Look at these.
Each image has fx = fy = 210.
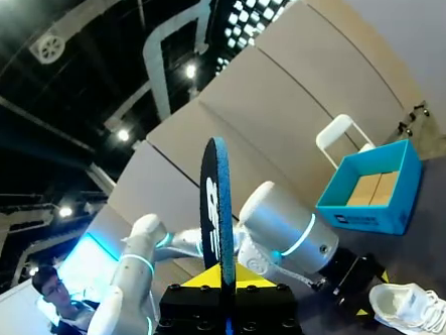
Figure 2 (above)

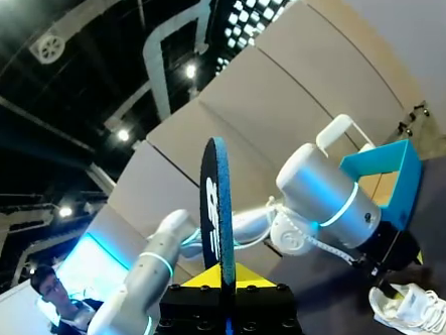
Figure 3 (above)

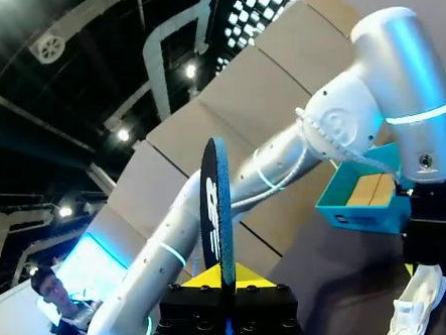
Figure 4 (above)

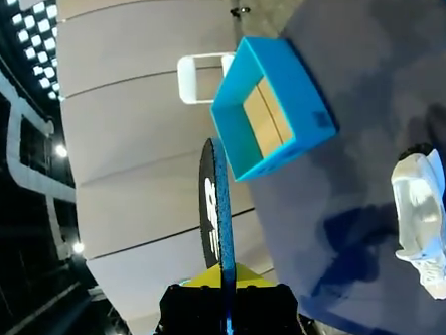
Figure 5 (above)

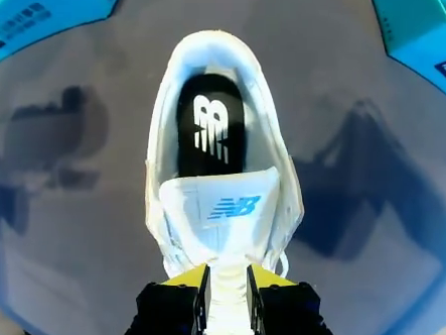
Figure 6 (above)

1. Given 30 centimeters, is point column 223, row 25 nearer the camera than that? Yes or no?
yes
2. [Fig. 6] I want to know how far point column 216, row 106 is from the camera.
about 18 centimeters
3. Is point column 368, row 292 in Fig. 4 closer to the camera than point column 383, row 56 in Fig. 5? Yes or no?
no
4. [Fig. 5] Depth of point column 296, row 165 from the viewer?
about 63 centimeters
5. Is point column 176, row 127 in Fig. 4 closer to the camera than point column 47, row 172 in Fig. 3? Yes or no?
yes
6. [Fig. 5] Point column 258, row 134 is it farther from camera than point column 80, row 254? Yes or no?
no
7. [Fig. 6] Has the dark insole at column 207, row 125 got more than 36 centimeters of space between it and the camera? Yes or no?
no
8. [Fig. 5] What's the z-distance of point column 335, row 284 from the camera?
about 53 centimeters
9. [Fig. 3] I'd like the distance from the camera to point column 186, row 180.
about 170 centimeters
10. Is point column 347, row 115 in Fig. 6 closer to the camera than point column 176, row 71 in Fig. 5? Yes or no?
yes
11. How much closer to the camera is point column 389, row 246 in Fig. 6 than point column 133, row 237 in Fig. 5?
125 centimeters
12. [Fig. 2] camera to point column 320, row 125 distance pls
about 198 centimeters
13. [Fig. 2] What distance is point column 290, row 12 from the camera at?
about 172 centimeters
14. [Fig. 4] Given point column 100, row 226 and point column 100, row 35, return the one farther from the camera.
point column 100, row 35
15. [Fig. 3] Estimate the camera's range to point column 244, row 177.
about 189 centimeters
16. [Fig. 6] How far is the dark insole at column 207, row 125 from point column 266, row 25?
about 16 centimeters
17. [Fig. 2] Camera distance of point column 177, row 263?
about 190 centimeters
